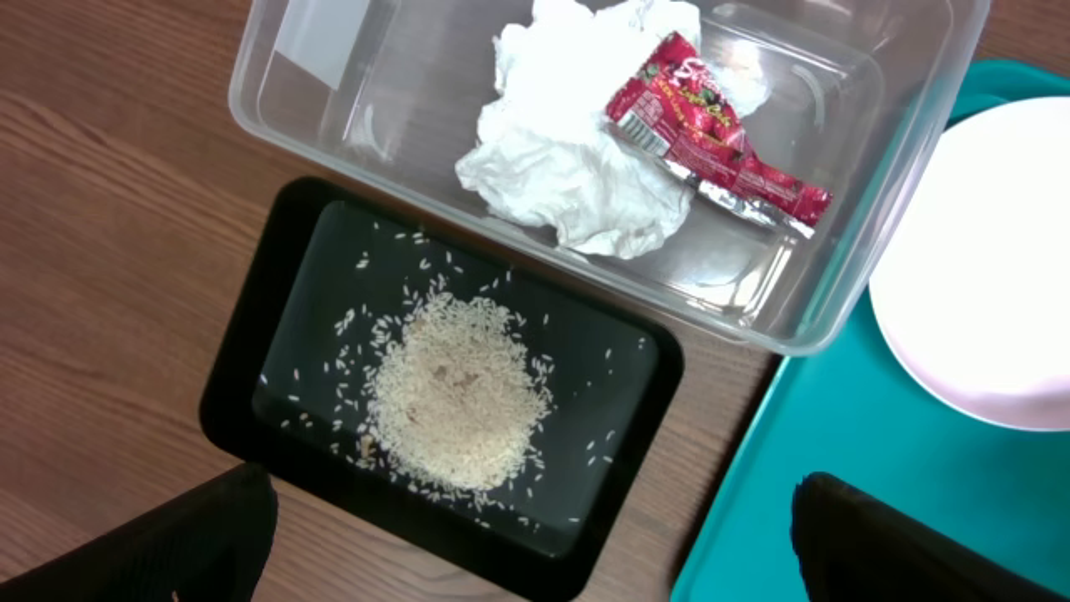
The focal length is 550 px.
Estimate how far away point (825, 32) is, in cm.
32.7
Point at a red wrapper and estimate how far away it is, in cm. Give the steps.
Pixel: (671, 111)
Endpoints: (640, 72), (803, 235)
Size in pixels = √((803 − 640)² + (235 − 72)²) = 231 px
Physical size ≈ 13.1 cm
Depth = focal length × physical size ÷ size in pixels = 550 × 13.1 ÷ 231 = 31.2 cm
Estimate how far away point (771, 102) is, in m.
0.335
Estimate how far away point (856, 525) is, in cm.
7.8
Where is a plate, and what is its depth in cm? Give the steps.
Pixel: (972, 276)
Endpoints: (970, 119), (970, 415)
Size in pixels = 415 − 119 = 296 px
Physical size ≈ 17.3 cm
Depth = focal length × physical size ÷ size in pixels = 550 × 17.3 ÷ 296 = 32.1 cm
